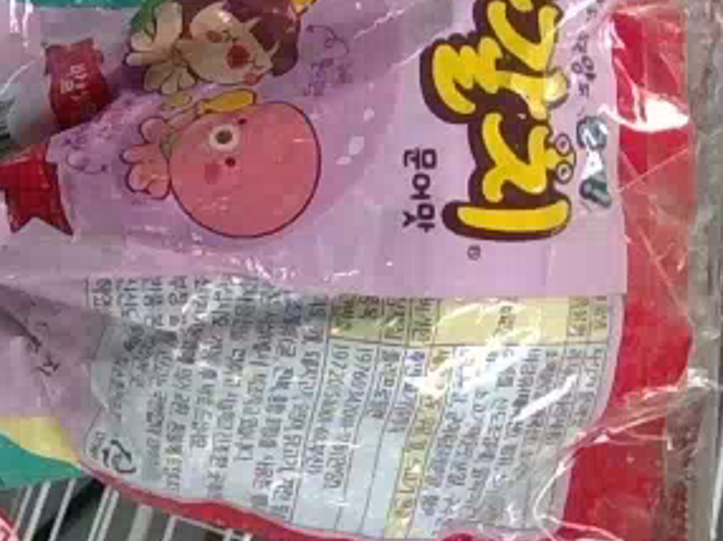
the spot at pixel (233, 408) depth value ... 0.175 metres.
point-to-point distance the spot at pixel (271, 319)–the bag at (360, 198) ... 0.025 metres.
the bag at (360, 198) depth estimate ... 0.163 metres.
the spot at pixel (69, 266) camera distance ... 0.159 metres.
the spot at pixel (516, 516) distance from lens ... 0.198 metres.
the spot at pixel (145, 26) camera depth ... 0.184 metres.
